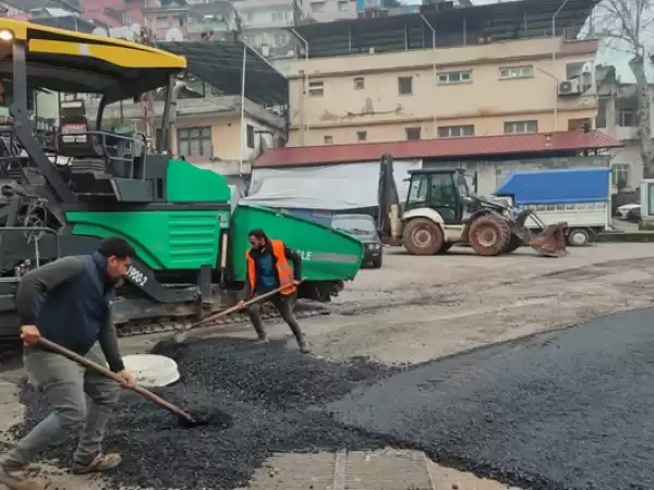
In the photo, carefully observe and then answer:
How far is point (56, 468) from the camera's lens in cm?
375

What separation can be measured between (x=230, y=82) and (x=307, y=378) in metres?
28.8

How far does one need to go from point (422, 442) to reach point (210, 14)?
231 ft

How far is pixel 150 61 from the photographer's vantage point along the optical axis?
6.59 meters

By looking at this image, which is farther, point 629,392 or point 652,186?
point 652,186

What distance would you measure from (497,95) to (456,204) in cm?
1549

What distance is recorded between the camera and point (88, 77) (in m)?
6.68

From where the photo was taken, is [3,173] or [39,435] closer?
[39,435]

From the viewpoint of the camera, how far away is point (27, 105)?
6089mm

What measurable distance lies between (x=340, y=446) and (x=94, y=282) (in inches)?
64.7

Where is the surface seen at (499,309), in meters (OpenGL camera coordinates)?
(2.11, -0.80, -9.03)

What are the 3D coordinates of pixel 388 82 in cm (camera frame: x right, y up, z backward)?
(274, 728, -3263)

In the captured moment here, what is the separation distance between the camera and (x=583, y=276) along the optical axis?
12678 millimetres

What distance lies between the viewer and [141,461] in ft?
12.5

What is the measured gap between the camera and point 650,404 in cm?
477

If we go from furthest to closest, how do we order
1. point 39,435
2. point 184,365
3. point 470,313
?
point 470,313 → point 184,365 → point 39,435

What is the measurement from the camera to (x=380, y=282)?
12.3m

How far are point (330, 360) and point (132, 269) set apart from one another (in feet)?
6.59

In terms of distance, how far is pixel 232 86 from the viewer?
33.1 metres

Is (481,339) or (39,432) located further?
(481,339)

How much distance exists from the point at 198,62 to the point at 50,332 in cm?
2803

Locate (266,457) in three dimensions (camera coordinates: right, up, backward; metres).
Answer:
(-0.33, -1.16, -3.92)

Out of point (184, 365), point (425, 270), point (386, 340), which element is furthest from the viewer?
point (425, 270)
